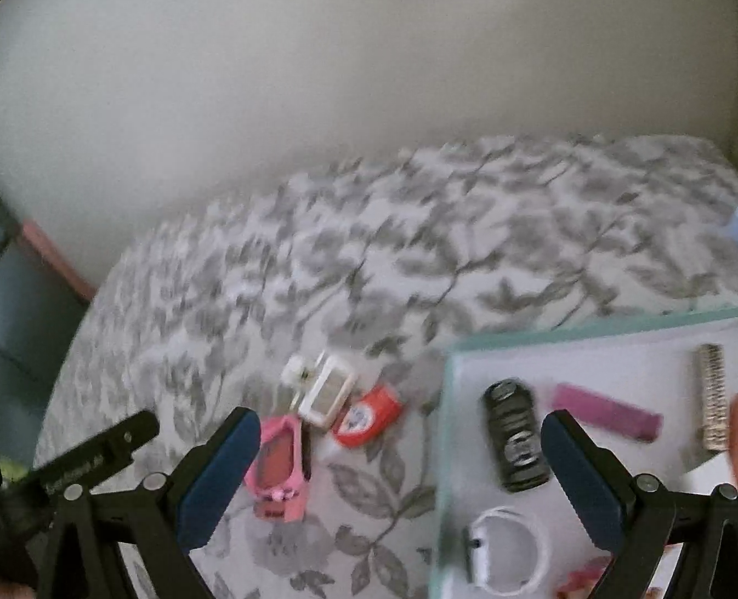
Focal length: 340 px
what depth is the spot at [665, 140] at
291 mm

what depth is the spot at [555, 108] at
367 mm

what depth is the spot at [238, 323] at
362 mm

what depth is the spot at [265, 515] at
199 mm

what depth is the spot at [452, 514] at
176 mm

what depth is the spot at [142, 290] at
533 mm

